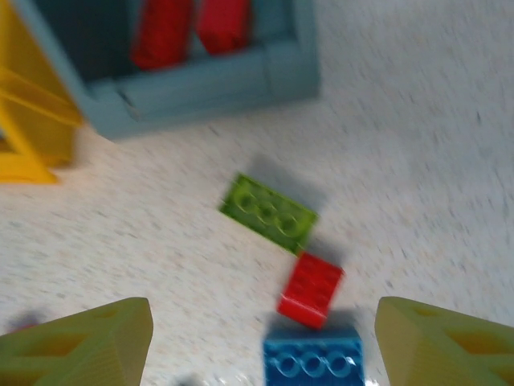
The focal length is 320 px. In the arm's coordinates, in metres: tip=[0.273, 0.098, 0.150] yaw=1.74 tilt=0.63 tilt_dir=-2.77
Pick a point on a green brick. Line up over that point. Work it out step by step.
Green brick: at (279, 219)
Going straight down, the gripper lands at: (289, 275)
Gap right in the image ≈ -0.006 m
Gap up in the image ≈ 0.038 m
Image right, in the arm's axes = (cos(yaw), sin(yaw)) = (cos(1.74), sin(1.74)) = (-0.168, 0.986)
Image up, in the arm's axes = (-sin(yaw), cos(yaw)) = (-0.986, -0.168)
Move = gap right * image right + gap up * image up = -0.006 * (-0.168, 0.986) + 0.038 * (-0.986, -0.168) = (-0.036, -0.012) m
Goal = tip + move = (0.273, 0.098) + (-0.036, -0.012) = (0.237, 0.086) m
Distance to move = sqrt((-0.036)^2 + (-0.012)^2) = 0.038 m
Lined up already (within 0.02 m)? 0.038 >= 0.02, so no
